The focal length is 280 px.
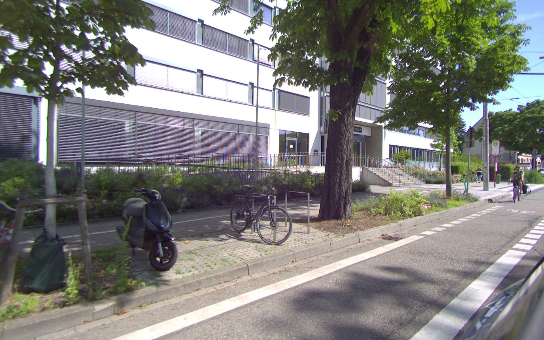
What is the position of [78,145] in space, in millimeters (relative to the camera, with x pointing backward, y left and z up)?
(-13635, 9219, 996)

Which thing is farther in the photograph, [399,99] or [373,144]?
[373,144]

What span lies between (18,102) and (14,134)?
1.21m

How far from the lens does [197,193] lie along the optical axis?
30.7 ft

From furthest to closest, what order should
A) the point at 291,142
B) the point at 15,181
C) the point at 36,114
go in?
the point at 291,142, the point at 36,114, the point at 15,181

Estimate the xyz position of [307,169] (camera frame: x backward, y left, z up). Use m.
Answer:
(-14.80, -2.06, -0.14)

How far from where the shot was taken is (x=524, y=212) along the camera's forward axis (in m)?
9.84

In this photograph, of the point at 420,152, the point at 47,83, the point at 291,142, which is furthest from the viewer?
the point at 420,152

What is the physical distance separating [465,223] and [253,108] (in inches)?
603

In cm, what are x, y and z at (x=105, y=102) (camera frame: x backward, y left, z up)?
(-1420, 824, 313)

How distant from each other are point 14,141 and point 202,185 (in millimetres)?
7978

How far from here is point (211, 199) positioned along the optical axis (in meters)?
9.55

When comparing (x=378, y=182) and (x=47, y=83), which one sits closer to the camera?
(x=47, y=83)

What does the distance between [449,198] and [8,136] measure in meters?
18.2

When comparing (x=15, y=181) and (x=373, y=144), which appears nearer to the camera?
(x=15, y=181)

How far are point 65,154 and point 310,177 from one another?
38.5ft

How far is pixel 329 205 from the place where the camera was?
718 centimetres

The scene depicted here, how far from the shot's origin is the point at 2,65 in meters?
3.20

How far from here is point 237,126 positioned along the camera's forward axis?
19.5 meters

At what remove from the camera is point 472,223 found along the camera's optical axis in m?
7.84

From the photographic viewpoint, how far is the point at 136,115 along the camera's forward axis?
15.2 metres

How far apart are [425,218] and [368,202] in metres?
1.67

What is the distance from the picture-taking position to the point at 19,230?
6066 millimetres
